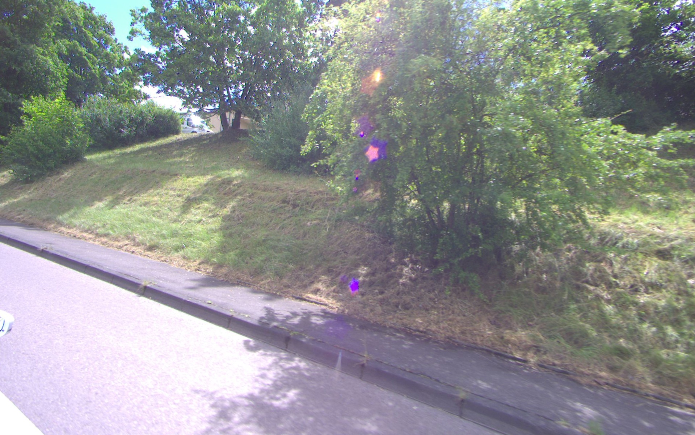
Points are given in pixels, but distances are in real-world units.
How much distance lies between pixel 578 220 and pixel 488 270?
154 cm

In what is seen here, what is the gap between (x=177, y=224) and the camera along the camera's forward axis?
9849 mm

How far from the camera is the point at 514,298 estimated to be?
539 centimetres

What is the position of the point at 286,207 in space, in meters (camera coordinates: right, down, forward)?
(-1.69, -0.51, 9.64)

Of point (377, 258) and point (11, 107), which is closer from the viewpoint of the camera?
point (377, 258)

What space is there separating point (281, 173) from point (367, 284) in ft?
26.6

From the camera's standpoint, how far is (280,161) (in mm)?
13734

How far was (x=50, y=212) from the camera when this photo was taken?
1265cm

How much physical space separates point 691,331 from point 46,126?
76.8ft

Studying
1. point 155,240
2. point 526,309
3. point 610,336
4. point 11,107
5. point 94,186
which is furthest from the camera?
point 11,107

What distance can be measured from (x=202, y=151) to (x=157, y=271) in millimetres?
13652

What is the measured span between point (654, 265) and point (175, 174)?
1432 cm

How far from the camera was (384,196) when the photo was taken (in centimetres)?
618

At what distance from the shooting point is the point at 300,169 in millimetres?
13019

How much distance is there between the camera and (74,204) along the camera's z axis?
13.0 m

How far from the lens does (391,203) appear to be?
20.3 feet

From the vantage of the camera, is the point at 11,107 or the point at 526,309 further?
the point at 11,107

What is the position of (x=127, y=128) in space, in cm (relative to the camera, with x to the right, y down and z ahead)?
(-1589, -680, 2559)

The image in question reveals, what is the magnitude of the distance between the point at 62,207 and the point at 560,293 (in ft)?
50.8

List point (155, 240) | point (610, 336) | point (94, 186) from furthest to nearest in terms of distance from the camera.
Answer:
point (94, 186) > point (155, 240) > point (610, 336)

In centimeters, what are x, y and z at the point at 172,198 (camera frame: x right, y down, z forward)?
(-584, -90, 1178)

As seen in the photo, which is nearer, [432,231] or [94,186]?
[432,231]

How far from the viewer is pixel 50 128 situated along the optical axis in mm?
19083
